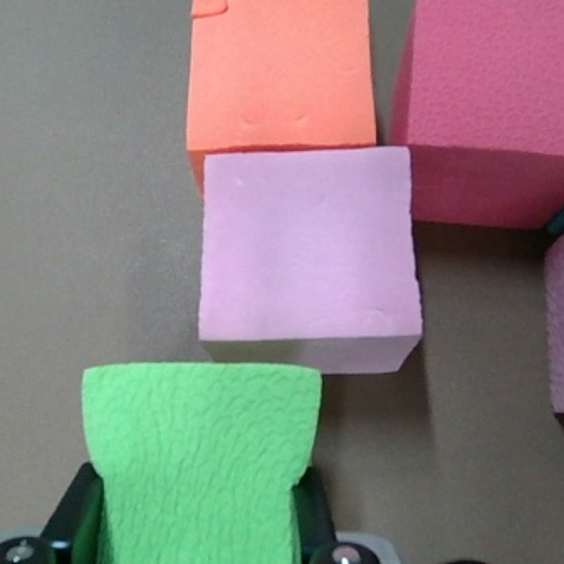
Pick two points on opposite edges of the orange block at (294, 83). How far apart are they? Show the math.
Actual size ≈ 5.8 cm
Edge pixels: (188, 90), (369, 79)
Apparent size = √((369 - 188)² + (90 - 79)²) = 181 px
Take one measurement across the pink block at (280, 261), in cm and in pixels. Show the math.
Actual size ≈ 6.1 cm
Edge pixels: (203, 261), (413, 261)
Apparent size = 413 - 203 = 210 px
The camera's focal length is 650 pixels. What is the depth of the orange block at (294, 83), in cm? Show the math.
Distance from the camera = focal length × actual size / apparent size = 650 × 5.8 / 181 = 20.8 cm
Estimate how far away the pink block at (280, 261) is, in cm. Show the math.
Distance from the camera = focal length × actual size / apparent size = 650 × 6.1 / 210 = 18.9 cm
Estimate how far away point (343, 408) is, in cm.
23.3
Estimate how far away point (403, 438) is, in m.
0.228
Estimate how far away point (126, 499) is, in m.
0.149
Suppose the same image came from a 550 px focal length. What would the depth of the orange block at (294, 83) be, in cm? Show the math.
Distance from the camera = focal length × actual size / apparent size = 550 × 5.8 / 181 = 17.6 cm
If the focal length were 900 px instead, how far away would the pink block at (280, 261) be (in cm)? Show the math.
Distance from the camera = focal length × actual size / apparent size = 900 × 6.1 / 210 = 26.1 cm
